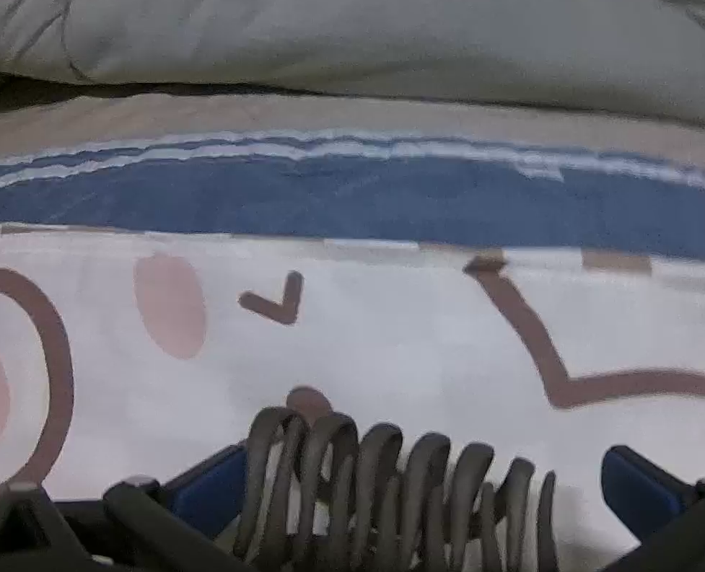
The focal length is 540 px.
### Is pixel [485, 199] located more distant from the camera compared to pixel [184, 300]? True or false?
True.

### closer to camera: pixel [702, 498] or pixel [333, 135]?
Pixel [702, 498].

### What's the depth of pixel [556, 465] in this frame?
Approximately 180 mm.

